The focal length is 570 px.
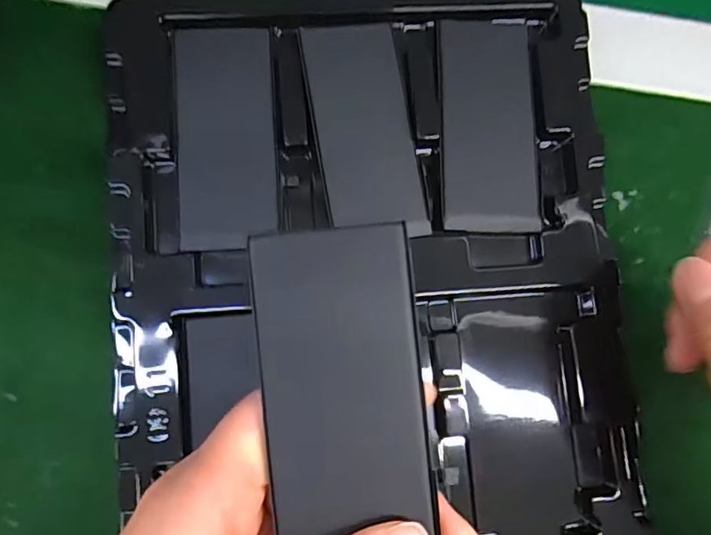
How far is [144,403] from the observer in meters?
0.229

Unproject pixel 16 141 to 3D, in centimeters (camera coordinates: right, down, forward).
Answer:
(-14.8, -5.5, 24.9)

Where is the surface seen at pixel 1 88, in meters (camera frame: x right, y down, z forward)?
(-0.158, -0.080, 0.255)

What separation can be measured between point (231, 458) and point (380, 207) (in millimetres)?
135

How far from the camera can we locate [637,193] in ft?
0.874

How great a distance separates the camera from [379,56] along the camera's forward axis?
25.8cm

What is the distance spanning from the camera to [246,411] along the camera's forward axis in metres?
0.156

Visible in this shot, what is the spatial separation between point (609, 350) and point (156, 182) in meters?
0.210

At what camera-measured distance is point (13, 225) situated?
9.59 inches

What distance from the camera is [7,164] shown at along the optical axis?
9.64 inches

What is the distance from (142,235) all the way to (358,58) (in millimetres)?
123

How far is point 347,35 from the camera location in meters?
0.259

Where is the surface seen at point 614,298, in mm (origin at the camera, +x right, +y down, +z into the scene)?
(114, 14, 250)

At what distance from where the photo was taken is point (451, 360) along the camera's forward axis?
0.250 m

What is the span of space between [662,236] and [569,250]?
5.0cm

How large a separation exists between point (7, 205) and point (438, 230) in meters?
0.186

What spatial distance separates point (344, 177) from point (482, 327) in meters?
0.091

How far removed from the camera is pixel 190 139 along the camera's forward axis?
252 mm

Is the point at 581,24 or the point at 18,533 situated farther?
the point at 581,24

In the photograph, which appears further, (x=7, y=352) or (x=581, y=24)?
(x=581, y=24)
